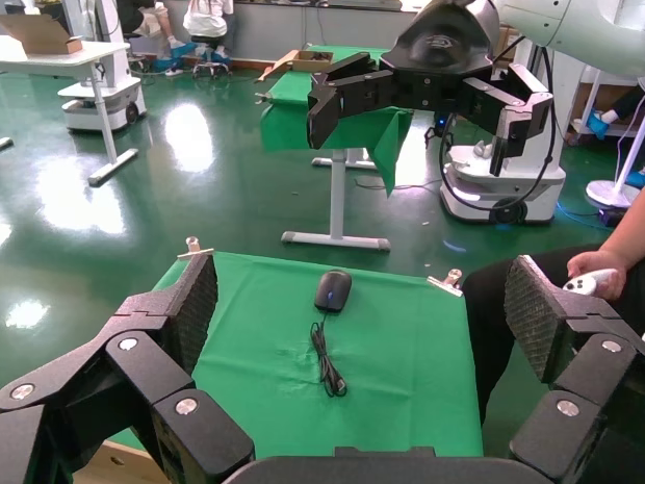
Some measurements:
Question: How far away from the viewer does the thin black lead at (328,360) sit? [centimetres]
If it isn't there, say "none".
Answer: about 74.1 cm

